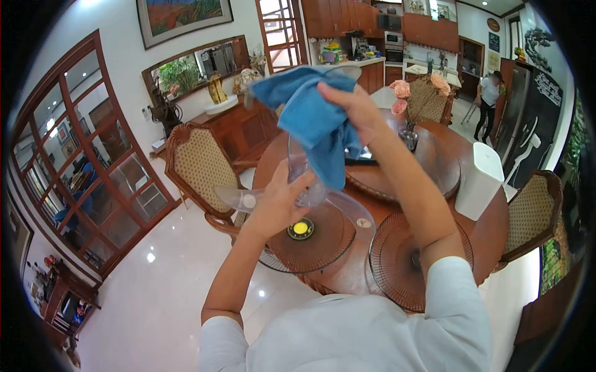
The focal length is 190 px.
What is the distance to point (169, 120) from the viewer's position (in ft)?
5.068

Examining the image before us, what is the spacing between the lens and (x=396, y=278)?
563mm

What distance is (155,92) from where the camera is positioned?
1270 mm

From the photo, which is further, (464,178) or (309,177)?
(464,178)

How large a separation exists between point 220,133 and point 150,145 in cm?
85.0

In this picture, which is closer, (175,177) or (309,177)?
(309,177)

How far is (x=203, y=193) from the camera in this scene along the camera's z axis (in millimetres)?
1047

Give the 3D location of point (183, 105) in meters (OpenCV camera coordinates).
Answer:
(-1.290, -0.904, 1.683)

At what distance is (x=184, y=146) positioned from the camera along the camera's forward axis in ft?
3.161

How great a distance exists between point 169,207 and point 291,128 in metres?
2.496

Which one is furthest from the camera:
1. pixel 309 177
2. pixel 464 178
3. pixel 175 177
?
pixel 175 177

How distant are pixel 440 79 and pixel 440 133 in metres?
0.774

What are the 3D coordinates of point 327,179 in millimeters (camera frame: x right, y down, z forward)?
(40, -12, 284)

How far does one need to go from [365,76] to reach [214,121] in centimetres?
329.7

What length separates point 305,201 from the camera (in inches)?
12.76

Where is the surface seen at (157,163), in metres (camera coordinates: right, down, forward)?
(-1.748, -0.299, 1.839)

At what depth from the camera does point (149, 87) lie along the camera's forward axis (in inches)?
50.03

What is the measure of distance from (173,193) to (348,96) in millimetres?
2536

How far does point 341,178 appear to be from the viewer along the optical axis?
0.966ft

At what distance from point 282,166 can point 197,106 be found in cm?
213.7

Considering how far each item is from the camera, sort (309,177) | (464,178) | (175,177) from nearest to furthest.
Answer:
(309,177), (464,178), (175,177)

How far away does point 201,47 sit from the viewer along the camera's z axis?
1593mm
